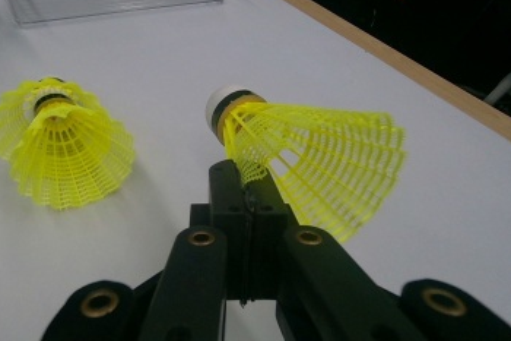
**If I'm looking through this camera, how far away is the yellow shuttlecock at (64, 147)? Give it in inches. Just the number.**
8.2

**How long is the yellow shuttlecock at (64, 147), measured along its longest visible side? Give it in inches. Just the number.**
3.4

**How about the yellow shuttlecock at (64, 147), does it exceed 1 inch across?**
Yep.

